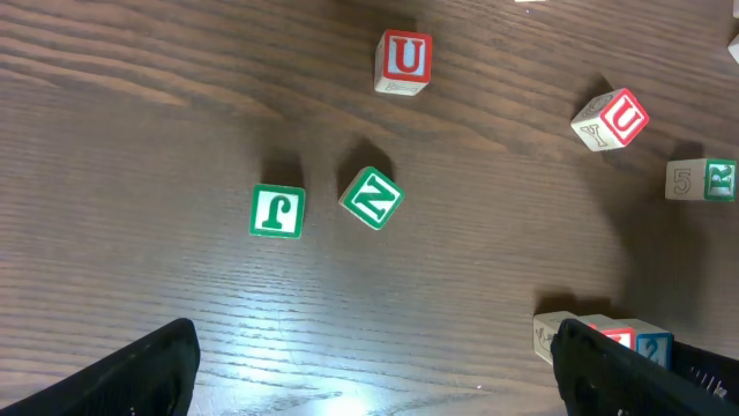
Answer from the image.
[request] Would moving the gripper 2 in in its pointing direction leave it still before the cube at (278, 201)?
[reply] yes
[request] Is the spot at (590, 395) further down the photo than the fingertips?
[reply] yes
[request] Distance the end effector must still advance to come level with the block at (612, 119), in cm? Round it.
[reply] about 18 cm
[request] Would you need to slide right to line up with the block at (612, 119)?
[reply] yes
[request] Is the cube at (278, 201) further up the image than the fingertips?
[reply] yes
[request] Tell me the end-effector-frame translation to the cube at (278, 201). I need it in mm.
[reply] 54 mm to the left / 21 mm down / 129 mm forward
